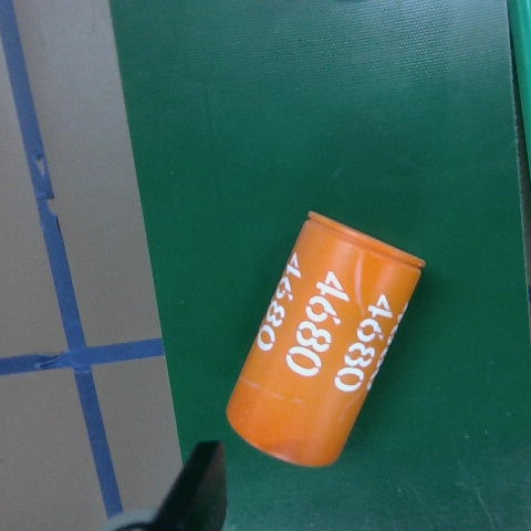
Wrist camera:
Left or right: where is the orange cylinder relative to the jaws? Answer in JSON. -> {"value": "left"}
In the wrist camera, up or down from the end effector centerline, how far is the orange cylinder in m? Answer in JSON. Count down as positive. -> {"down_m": -0.044}
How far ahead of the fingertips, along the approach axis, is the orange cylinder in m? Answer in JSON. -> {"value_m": 0.011}
